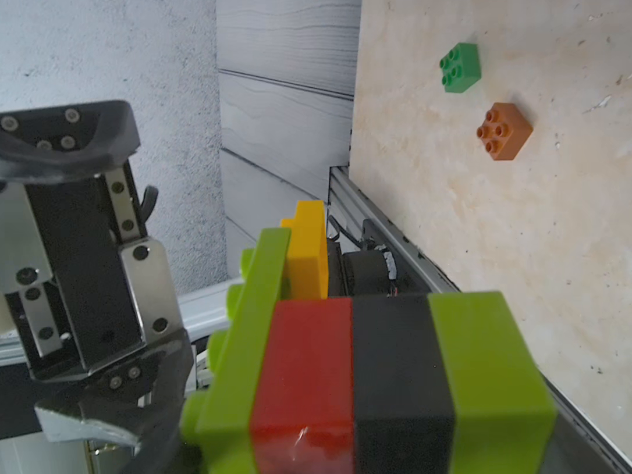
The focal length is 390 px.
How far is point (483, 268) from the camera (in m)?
0.361
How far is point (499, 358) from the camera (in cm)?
8.1
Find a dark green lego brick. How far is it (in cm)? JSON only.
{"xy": [460, 67], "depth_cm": 35.3}
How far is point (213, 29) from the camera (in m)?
0.643
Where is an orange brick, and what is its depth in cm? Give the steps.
Pixel: (503, 132)
Edges: (488, 152), (518, 108)
Apparent span = √((518 − 488)² + (152 − 108)²) = 53 px
True span ≈ 4.0 cm
Depth = focal length × true span ÷ apparent span = 390 × 4.0 ÷ 53 = 29.4 cm
